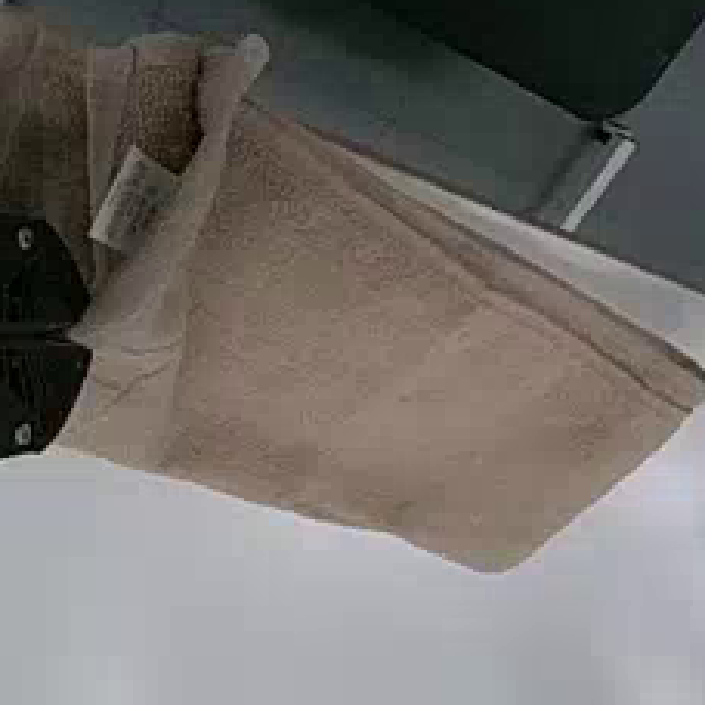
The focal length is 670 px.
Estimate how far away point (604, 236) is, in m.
1.356
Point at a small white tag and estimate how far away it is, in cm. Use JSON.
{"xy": [140, 174], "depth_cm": 22.4}
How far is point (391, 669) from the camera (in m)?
0.568
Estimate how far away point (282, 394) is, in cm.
32.5
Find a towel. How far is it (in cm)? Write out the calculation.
Position in the image: (357, 372)
Edge pixels: (155, 472), (375, 176)
Size in the image = √((375 − 155)² + (472 − 176)²) = 369 px
Real size ≈ 17.2 cm
Distance = focal length × real size ÷ size in the image = 670 × 17.2 ÷ 369 = 31.2 cm
